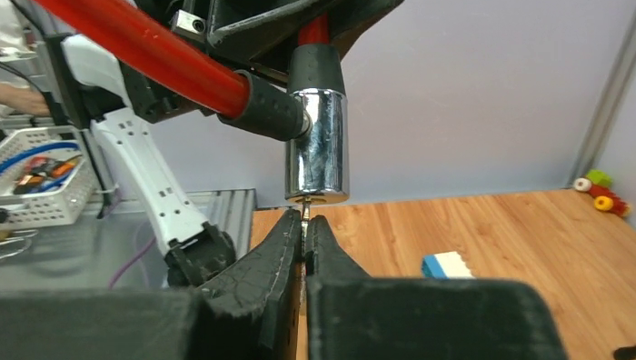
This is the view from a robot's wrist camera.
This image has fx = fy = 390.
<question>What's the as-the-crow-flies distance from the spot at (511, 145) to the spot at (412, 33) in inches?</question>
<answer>13.2</answer>
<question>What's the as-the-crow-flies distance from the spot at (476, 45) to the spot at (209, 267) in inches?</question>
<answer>23.1</answer>
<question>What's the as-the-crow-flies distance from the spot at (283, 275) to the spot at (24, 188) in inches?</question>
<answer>37.4</answer>
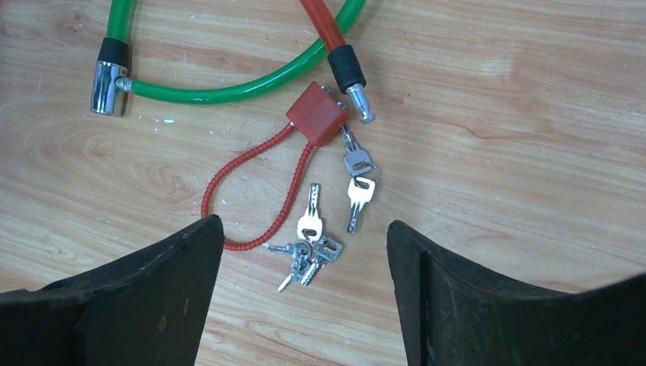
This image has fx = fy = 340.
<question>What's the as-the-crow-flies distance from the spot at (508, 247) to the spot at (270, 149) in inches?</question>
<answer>6.9</answer>
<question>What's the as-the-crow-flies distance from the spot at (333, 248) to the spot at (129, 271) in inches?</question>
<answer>6.6</answer>
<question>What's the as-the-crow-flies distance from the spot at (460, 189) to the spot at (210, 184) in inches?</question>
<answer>7.0</answer>
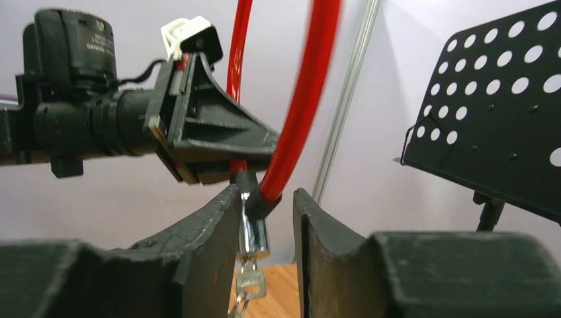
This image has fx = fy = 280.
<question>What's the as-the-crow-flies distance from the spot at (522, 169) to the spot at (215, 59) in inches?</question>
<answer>15.4</answer>
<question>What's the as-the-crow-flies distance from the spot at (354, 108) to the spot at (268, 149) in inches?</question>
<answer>30.4</answer>
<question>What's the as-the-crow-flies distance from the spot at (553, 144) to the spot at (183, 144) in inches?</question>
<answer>15.9</answer>
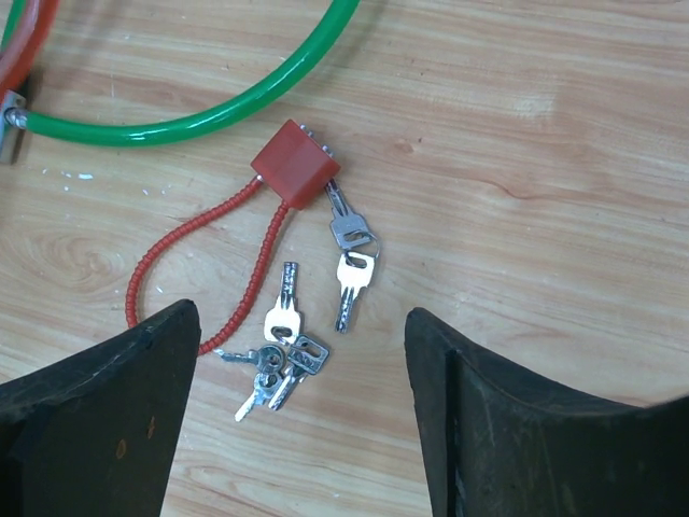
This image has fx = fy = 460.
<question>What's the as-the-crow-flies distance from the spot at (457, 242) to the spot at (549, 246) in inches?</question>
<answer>1.7</answer>
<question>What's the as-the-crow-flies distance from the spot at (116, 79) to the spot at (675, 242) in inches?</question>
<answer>11.8</answer>
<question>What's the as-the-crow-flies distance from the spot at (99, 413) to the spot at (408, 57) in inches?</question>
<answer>8.6</answer>
